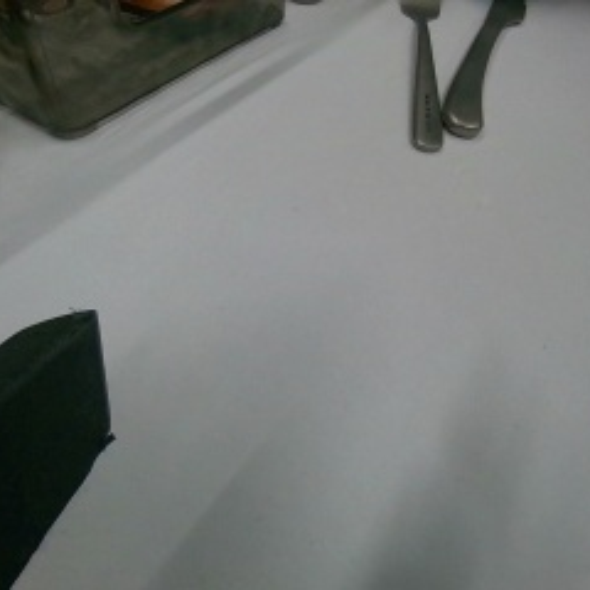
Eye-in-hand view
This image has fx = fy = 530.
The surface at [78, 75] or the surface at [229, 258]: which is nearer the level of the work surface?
the surface at [229, 258]
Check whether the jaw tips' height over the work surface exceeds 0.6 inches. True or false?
true
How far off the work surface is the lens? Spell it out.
five inches
